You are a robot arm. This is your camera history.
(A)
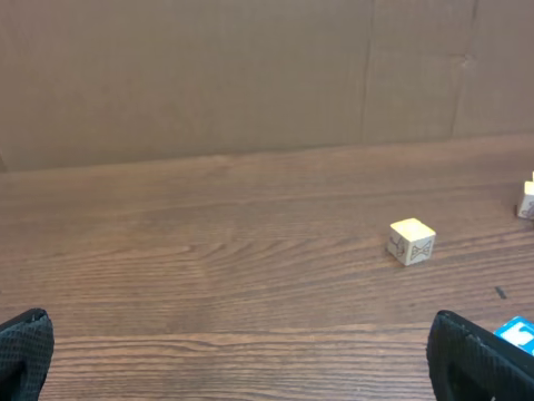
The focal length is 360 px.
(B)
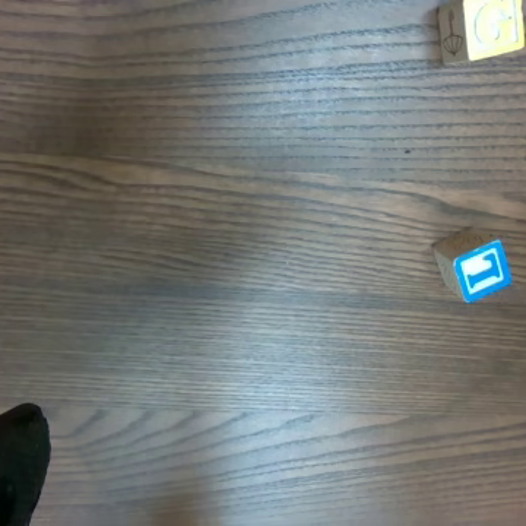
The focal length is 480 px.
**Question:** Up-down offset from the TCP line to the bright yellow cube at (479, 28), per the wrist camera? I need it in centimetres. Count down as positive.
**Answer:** -7.4

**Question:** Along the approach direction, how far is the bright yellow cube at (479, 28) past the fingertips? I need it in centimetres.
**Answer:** 19.0

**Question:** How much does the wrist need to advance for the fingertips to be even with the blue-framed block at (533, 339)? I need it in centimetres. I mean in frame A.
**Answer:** 9.6

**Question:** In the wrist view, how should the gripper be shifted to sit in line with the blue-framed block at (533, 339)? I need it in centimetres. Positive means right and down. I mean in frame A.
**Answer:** (19.1, 10.7)

